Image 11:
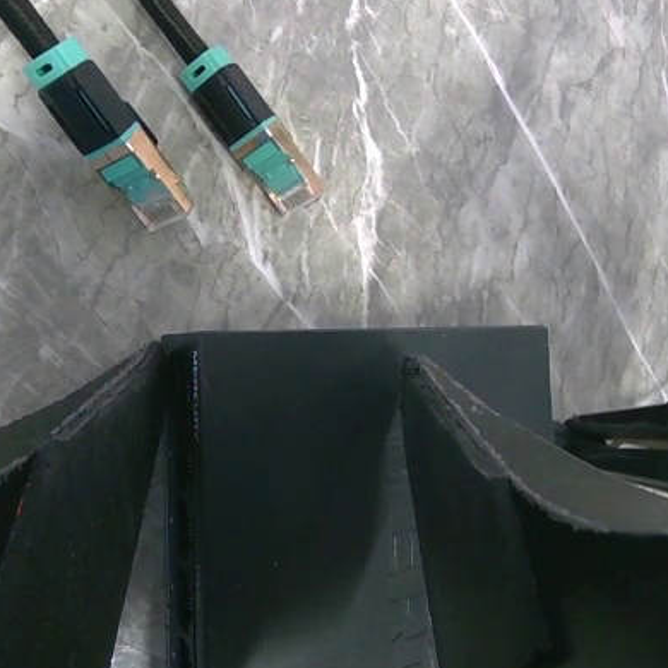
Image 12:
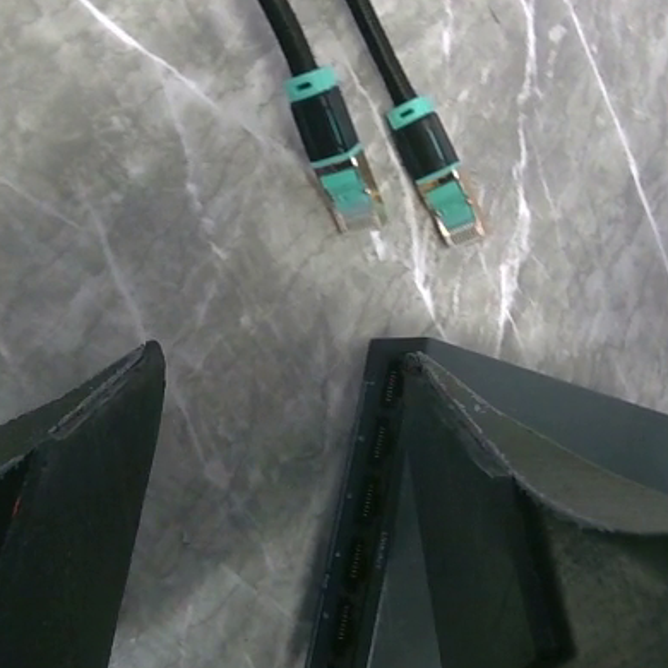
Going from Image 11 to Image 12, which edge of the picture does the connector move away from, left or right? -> left
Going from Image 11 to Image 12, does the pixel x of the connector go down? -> no
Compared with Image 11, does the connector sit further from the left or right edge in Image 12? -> left
